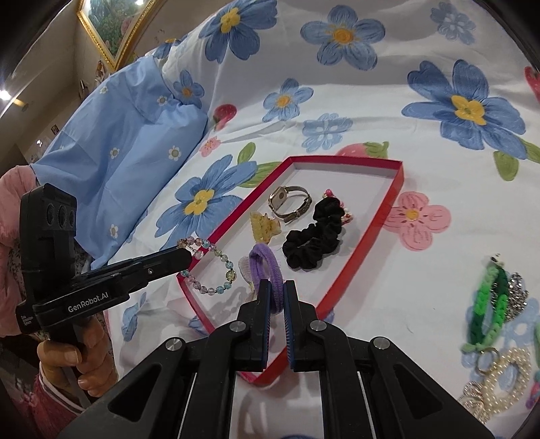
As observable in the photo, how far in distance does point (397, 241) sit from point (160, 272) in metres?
0.22

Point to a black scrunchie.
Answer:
(316,238)

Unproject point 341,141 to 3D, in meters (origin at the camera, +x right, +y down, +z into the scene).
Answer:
(0.119, -0.160, 0.332)

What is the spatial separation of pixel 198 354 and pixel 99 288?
0.275ft

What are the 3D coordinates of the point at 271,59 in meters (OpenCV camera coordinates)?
(-0.006, -0.422, 0.379)

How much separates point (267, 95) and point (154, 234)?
46.5cm

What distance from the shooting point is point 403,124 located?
267mm

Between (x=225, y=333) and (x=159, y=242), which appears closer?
(x=225, y=333)

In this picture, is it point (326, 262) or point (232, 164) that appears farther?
point (232, 164)

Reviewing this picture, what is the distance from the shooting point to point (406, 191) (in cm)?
21.4

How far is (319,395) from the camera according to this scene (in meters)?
0.12

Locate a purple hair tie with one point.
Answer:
(268, 270)

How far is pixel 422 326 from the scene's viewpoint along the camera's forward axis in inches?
4.92

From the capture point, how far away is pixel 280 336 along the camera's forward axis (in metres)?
0.18

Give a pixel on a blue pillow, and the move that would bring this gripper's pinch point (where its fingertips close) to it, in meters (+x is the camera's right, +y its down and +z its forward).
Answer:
[118,152], offset (-0.597, -0.341, 0.460)

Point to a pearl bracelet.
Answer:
[500, 382]

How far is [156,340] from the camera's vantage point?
0.624ft

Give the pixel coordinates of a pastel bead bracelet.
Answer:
[216,270]

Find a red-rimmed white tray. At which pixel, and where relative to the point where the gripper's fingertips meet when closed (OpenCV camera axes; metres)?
(355, 258), offset (0.072, -0.013, 0.047)

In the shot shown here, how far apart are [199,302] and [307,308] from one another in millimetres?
211

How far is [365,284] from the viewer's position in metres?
0.18

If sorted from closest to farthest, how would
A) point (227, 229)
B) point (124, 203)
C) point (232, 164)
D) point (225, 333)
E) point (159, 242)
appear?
1. point (225, 333)
2. point (227, 229)
3. point (159, 242)
4. point (232, 164)
5. point (124, 203)

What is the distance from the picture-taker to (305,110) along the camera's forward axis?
405mm
